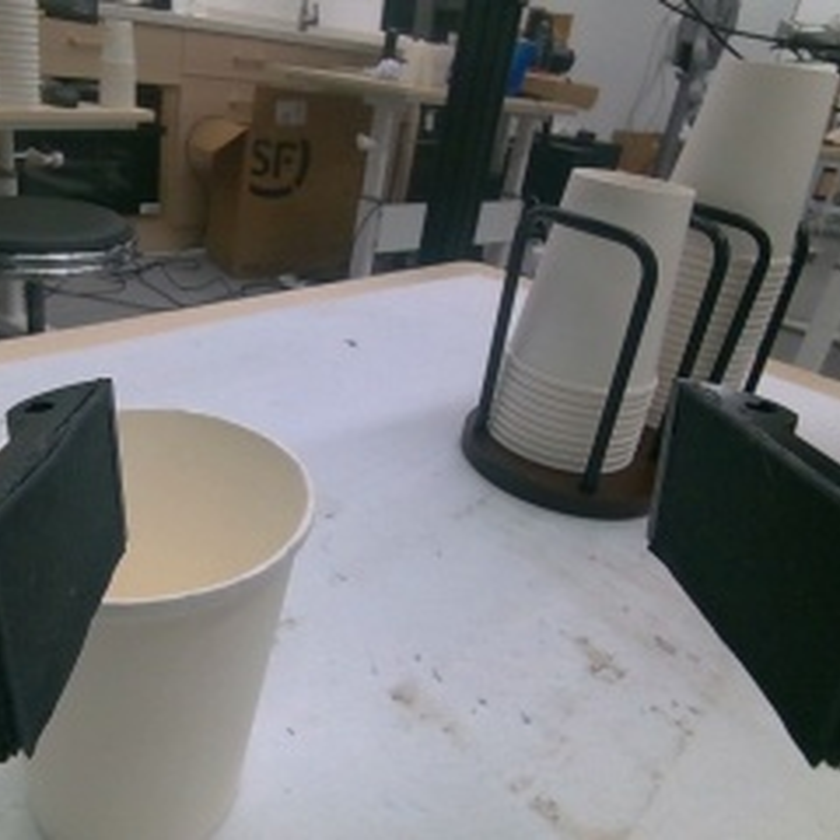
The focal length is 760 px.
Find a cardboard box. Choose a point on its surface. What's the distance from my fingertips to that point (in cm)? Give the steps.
Where the fingertips would meet: pixel (387, 470), depth ≈ 11.4 cm
Cardboard box: pixel (278, 166), depth ≈ 263.9 cm
Ahead = object depth - fingertip depth = 263.9 - 11.4 = 252.5 cm
Right of the fingertips ≈ -16.3 cm
Down from the fingertips ≈ -88.9 cm
Distance = √(ahead² + right² + down²) = √(252.5² + (-16.3)² + (-88.9)²) = 268.2 cm
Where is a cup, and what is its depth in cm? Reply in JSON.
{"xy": [138, 757], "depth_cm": 16.0}
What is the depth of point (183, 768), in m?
0.167
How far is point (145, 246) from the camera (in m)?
2.873
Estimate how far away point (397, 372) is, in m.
0.480
